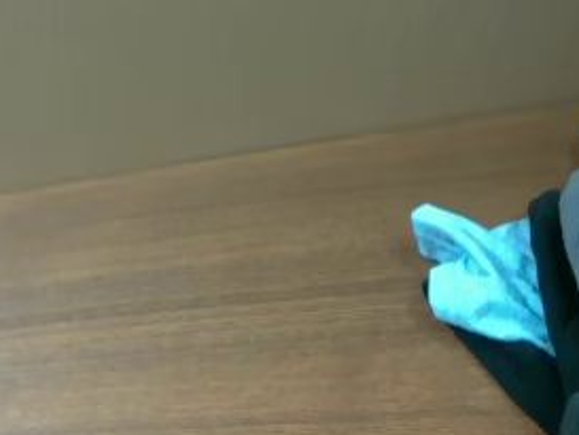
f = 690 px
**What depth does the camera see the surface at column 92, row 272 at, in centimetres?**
~51.1 centimetres

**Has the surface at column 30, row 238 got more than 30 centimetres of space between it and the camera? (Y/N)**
Y

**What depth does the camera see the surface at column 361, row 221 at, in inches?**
~19.5 inches

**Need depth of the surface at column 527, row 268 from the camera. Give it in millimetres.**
~386 millimetres

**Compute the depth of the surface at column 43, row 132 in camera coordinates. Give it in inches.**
~25.4 inches

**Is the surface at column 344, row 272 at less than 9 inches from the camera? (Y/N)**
N

